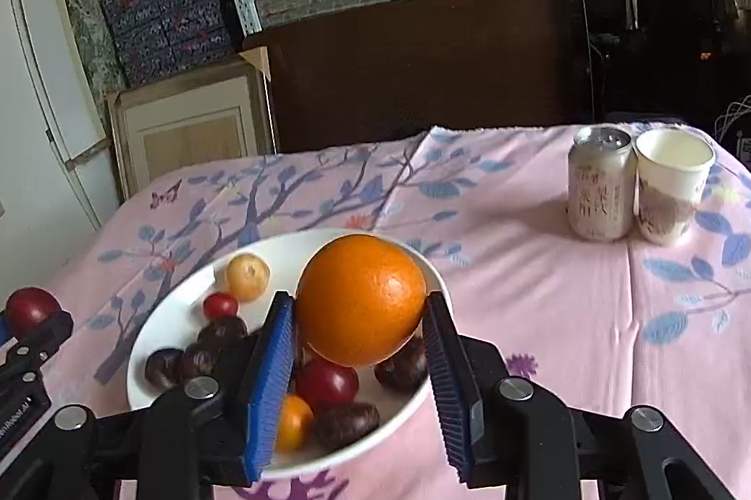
**To touch the paper cup at (x=677, y=158) and then the big orange at (x=359, y=301), should the gripper travel to the right or left? Answer in JSON.**
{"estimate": "left"}

**A robot reported the big orange at (x=359, y=301) as the more distant object compared with the can at (x=601, y=160). Was that report accurate? Answer in JSON.**
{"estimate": "no"}

**Using a camera frame where z increases straight out from the lens, is the z value of the big orange at (x=359, y=301) smaller than that of the can at (x=601, y=160)? Answer in JSON.**
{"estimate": "yes"}

**In image coordinates where x increases rightward, what sign, negative or positive, does the horizontal displacement from the can at (x=601, y=160) to the big orange at (x=359, y=301) have? Answer in JSON.**
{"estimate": "negative"}

**Suppose the can at (x=601, y=160) gets flicked horizontally so it leaves the picture as soon as possible. Does it go right or left? Answer in JSON.**
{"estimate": "right"}

